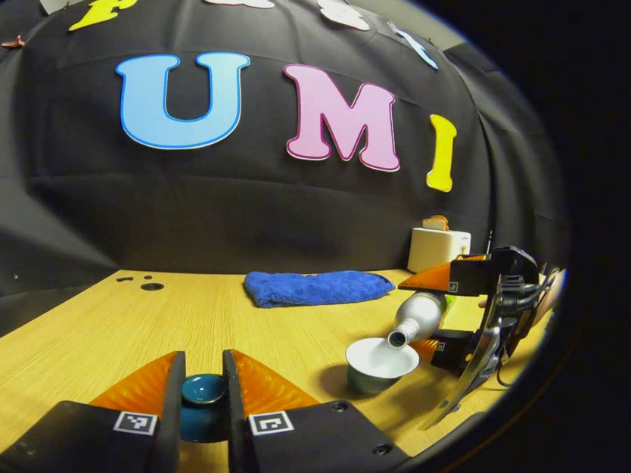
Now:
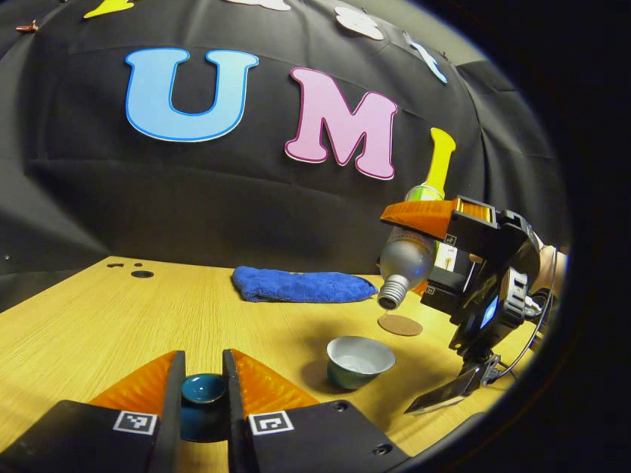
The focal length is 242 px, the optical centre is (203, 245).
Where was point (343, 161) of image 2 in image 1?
[346, 156]
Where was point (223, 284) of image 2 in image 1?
[235, 291]
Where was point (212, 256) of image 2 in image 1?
[222, 264]
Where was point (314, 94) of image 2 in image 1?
[310, 90]
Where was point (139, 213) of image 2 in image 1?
[145, 224]
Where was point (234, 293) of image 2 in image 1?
[247, 300]
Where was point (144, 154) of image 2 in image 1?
[144, 165]
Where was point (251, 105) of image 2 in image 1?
[247, 106]
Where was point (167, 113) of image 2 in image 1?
[163, 120]
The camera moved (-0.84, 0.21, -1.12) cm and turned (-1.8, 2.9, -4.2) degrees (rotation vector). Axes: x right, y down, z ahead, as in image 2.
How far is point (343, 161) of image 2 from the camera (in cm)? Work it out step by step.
Match in image 1: (346, 156)
Lens distortion: too large to triangulate
Depth: about 54.4 cm
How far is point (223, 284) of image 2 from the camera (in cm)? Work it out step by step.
Match in image 1: (235, 291)
Lens distortion: too large to triangulate
Depth: about 55.1 cm
